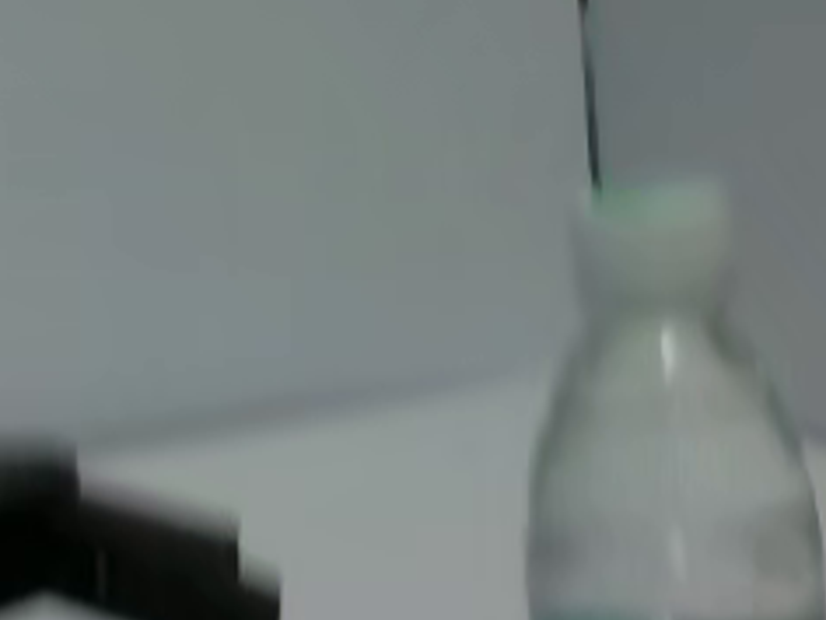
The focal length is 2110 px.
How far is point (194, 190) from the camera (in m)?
0.903
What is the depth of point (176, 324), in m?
0.908
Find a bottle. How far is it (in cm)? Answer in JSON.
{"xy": [673, 513], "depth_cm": 40.9}
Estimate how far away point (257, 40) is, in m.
0.905
